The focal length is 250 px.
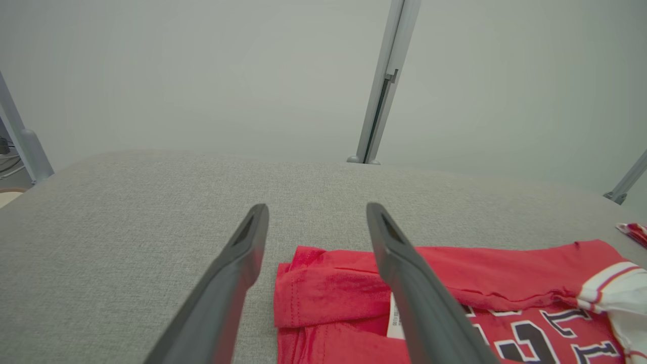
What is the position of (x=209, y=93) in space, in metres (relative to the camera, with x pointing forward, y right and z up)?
(0.660, -0.308, 0.264)

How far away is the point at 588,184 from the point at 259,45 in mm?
1239

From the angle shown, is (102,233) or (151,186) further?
(151,186)

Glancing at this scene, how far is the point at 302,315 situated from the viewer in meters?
0.170

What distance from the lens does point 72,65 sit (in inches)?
23.26

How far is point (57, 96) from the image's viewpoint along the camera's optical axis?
0.627 meters

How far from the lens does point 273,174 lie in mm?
381

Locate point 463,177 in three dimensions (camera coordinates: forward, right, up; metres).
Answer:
(0.471, 0.268, 0.028)

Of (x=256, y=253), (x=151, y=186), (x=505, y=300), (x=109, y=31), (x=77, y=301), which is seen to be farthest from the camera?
(x=109, y=31)

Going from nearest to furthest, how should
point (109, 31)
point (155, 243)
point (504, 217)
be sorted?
point (155, 243) → point (504, 217) → point (109, 31)

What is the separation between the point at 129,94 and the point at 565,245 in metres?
0.945

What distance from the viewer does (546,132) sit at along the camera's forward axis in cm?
76.8

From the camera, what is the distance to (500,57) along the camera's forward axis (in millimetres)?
645

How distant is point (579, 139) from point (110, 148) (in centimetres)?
148.9

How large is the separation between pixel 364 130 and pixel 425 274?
720 millimetres

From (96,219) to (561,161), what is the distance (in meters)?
1.222

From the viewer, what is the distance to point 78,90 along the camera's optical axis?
2.048 ft

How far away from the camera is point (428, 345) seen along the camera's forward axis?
0.056 metres

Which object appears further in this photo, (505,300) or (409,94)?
(409,94)

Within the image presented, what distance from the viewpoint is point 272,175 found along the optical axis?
1.237 feet

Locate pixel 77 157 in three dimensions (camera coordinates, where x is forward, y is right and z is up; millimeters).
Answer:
(725, -754, 104)

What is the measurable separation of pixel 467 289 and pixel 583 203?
0.458 m

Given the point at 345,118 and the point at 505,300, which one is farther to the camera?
the point at 345,118
